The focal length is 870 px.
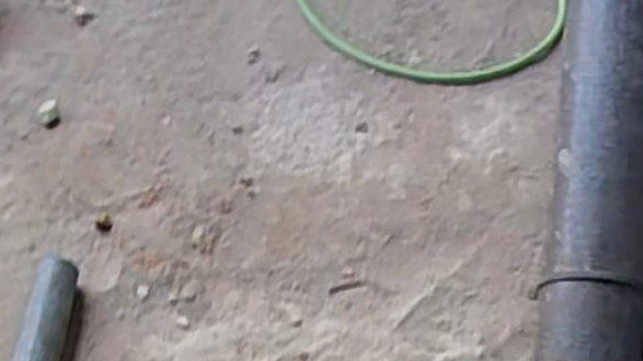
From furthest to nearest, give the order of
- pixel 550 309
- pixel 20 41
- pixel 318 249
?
pixel 20 41 → pixel 318 249 → pixel 550 309

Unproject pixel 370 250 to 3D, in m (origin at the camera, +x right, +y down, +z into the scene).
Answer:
(0.036, 0.051, 0.634)

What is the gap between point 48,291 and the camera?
58.6 centimetres

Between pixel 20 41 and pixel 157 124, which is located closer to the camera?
pixel 157 124

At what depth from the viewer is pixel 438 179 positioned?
671 mm

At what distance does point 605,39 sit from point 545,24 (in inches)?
22.16

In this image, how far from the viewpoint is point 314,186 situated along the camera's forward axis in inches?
26.77

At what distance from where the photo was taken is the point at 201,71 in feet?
2.540

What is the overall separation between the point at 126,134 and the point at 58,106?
7.1 cm

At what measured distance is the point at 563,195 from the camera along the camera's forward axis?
0.811 feet

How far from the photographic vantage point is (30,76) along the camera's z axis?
0.787m

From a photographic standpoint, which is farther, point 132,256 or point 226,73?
point 226,73

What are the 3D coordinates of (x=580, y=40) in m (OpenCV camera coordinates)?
(0.079, -0.043, 0.263)

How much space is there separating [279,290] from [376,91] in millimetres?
214

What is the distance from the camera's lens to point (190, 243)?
0.648 metres

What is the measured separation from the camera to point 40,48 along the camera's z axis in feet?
2.678

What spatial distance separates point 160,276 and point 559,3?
1.481ft

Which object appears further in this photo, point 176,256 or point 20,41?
point 20,41

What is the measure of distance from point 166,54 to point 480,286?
359 mm

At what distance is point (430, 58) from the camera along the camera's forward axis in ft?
2.508

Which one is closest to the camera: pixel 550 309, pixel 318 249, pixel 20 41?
pixel 550 309

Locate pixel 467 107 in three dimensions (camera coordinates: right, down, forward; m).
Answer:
(0.122, -0.061, 0.725)

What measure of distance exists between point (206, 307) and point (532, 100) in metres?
0.318
